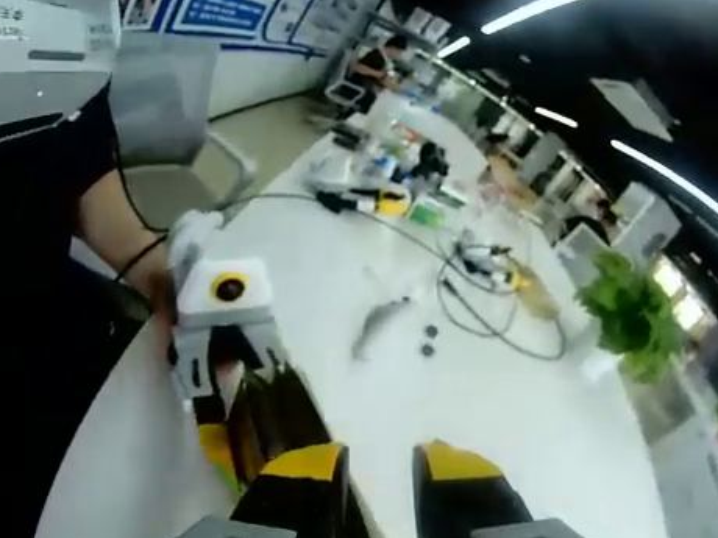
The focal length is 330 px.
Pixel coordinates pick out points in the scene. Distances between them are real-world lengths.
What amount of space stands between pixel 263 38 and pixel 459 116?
3.995m

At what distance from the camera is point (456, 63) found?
4962mm

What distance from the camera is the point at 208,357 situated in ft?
0.740

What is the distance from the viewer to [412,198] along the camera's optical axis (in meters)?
0.804

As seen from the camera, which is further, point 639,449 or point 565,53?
point 565,53

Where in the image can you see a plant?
(639, 312)

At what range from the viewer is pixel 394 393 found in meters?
0.391

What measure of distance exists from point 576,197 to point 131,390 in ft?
20.873

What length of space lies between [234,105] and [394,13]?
3.740 metres

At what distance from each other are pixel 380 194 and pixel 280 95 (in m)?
4.200

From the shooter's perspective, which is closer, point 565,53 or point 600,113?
point 565,53

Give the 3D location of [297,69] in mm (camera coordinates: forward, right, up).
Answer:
(3921, -870, 2772)

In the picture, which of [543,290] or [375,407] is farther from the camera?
[543,290]

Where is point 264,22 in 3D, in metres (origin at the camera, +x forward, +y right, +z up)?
(2.384, -0.907, 2.340)

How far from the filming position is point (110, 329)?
15.43 inches

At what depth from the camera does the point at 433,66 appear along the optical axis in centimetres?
500.2

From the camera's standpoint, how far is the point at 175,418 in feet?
0.802

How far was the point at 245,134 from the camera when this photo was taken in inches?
114.83
